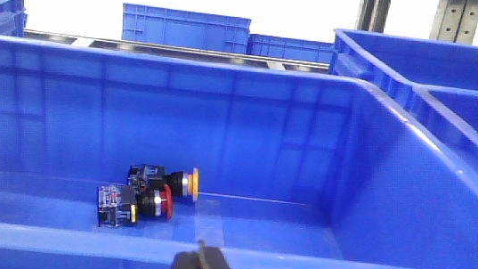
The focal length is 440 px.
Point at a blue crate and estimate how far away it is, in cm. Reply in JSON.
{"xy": [166, 26], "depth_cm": 148.4}
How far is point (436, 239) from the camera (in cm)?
30.5
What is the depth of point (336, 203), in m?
0.490
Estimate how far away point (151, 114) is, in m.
0.485
